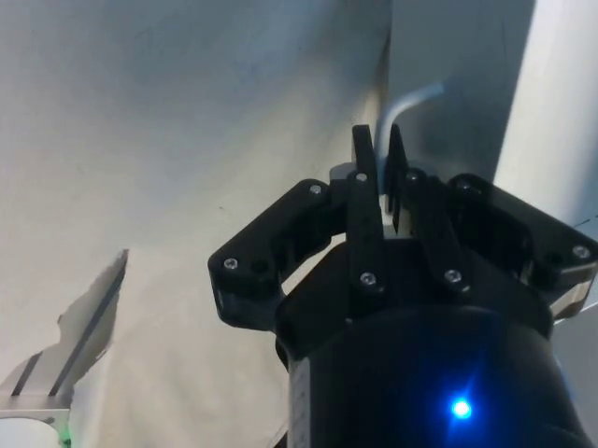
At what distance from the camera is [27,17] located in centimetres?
39.7

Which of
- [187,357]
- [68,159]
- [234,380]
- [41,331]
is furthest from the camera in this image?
[234,380]

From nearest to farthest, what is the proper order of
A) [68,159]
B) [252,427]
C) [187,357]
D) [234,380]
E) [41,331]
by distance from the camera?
[68,159] → [41,331] → [187,357] → [234,380] → [252,427]

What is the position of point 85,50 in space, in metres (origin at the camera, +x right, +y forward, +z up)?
(-0.161, 0.428, 0.137)

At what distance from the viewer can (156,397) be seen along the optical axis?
0.731 m

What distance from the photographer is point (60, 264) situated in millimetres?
538

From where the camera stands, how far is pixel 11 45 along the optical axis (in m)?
0.403

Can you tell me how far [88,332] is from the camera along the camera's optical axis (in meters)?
0.610

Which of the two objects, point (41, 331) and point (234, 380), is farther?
point (234, 380)

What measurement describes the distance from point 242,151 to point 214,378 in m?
0.355

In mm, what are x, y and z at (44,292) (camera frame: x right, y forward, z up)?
(-246, 549, -56)

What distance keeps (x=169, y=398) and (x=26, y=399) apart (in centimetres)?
17.8

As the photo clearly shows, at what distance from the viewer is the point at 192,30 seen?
1.494 feet

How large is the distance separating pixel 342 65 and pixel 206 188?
0.575 feet

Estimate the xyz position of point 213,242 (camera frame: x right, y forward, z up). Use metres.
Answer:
(-0.094, 0.610, -0.009)

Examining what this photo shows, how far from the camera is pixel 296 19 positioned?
0.487 meters

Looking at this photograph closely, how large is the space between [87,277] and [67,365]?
0.129 meters

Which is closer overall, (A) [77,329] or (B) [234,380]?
(A) [77,329]

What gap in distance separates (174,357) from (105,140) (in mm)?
319

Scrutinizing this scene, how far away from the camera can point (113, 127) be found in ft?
1.563

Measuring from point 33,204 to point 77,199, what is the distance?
0.035m

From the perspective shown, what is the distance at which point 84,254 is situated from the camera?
543mm

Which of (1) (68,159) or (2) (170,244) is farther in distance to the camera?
(2) (170,244)
